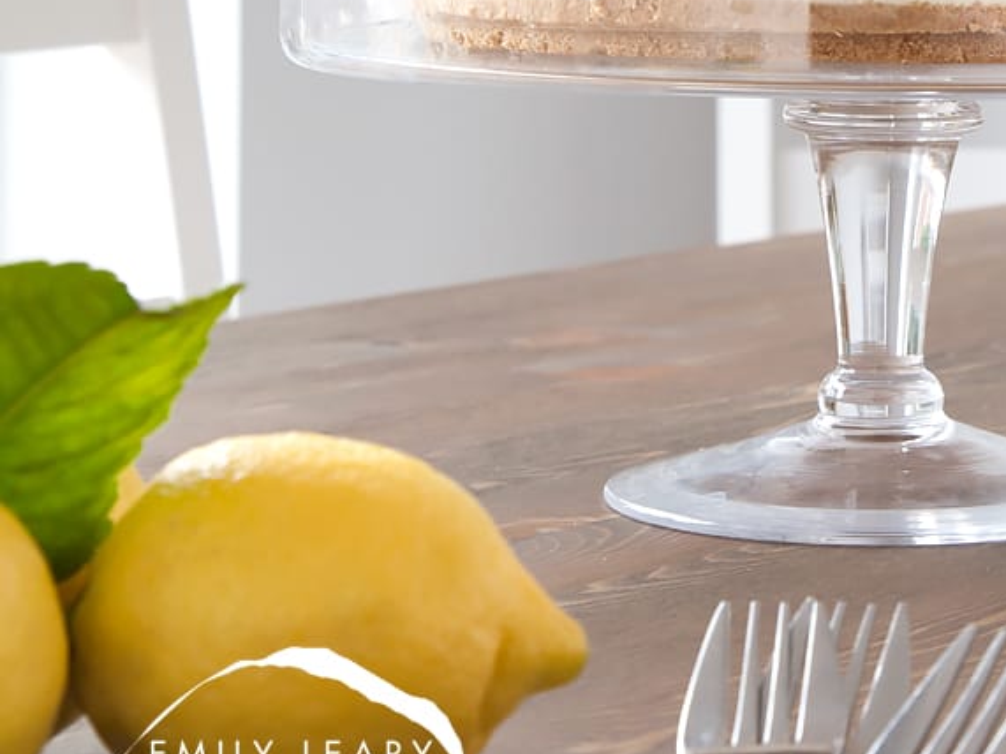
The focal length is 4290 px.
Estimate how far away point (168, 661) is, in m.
0.710
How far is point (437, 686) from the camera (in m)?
0.717
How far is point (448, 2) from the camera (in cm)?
102.5
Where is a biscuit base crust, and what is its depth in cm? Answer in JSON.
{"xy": [857, 29], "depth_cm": 98.3}
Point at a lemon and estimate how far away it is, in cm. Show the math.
Location: (307, 591)
Edges: (74, 643), (571, 617)
Size in the image = √((571 − 74)² + (643 − 617)²) = 498 px
Physical size ≈ 8.3 cm
Depth = focal length × physical size ÷ size in the image = 4290 × 8.3 ÷ 498 = 71.5 cm
